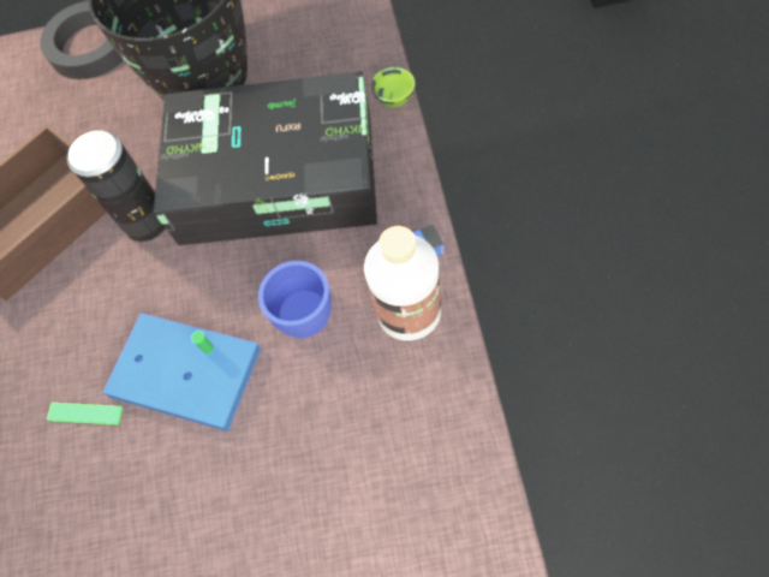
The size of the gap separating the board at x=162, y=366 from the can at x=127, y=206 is 0.091 metres.
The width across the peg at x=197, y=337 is 0.012 metres.
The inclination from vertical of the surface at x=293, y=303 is 89 degrees.
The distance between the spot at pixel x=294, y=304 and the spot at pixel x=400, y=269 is 0.167 metres.
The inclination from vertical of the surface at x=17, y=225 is 90 degrees.
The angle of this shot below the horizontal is 63 degrees.
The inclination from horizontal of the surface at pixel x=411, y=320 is 90 degrees.
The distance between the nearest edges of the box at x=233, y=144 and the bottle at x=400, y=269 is 0.073 metres.
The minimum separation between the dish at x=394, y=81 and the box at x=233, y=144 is 0.013 metres.
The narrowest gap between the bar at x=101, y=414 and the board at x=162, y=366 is 0.006 metres.
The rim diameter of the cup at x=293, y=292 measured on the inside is 0.060 metres.
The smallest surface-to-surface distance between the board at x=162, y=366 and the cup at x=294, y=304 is 0.024 metres.
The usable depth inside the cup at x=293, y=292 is 0.046 metres.
